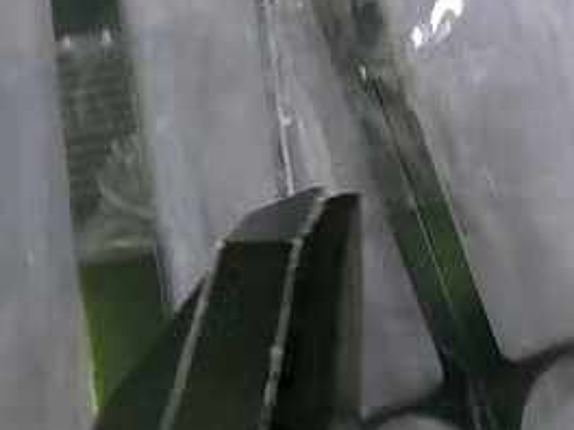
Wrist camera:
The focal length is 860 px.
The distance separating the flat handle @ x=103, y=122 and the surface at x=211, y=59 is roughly 1.7 cm.
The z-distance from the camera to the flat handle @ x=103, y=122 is 11.9 cm.
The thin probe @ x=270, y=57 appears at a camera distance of 11.9 cm.
